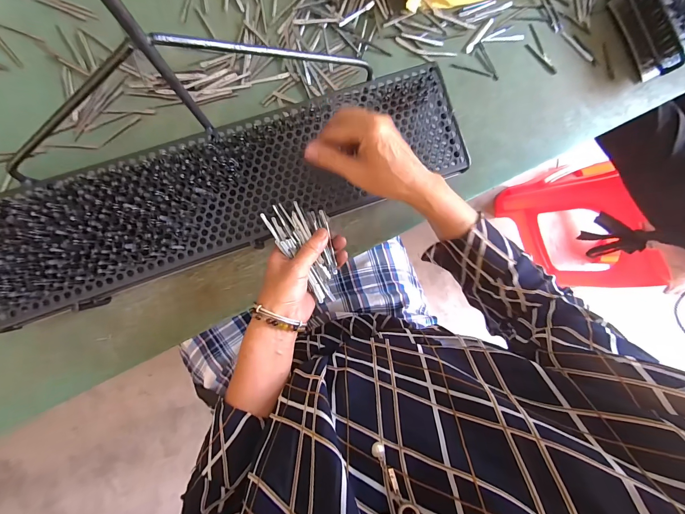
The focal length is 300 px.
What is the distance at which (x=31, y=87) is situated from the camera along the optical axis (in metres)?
0.413

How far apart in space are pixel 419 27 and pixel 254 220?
0.393 m

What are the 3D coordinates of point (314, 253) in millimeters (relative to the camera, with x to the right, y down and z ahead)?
(-31, -3, 335)

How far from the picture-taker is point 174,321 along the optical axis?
435 millimetres

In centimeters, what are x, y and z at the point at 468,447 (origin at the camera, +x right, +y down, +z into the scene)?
(9.0, 13.6, 21.6)

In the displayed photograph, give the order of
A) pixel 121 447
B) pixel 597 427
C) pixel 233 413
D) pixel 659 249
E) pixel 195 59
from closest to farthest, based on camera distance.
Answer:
pixel 597 427 < pixel 233 413 < pixel 195 59 < pixel 659 249 < pixel 121 447

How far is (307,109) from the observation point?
37.7cm

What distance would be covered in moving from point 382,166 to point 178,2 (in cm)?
39.7

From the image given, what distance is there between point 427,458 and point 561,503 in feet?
0.260

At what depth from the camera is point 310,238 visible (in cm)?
34.8

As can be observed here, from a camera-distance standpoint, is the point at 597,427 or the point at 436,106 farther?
the point at 436,106

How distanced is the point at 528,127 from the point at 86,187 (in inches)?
24.94

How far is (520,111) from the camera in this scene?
50.2cm

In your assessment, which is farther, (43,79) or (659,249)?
(659,249)

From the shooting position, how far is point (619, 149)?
27.05 inches

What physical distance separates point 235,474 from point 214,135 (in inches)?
14.67

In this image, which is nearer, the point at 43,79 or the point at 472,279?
the point at 472,279

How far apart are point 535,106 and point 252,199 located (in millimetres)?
486

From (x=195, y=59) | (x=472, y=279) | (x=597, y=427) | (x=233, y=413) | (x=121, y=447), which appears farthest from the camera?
(x=121, y=447)

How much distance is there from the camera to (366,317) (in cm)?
44.5

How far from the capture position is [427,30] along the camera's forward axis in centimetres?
47.1

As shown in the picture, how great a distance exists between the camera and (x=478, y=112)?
481 millimetres

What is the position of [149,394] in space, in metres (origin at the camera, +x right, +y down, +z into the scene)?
(-0.646, 0.461, 1.030)
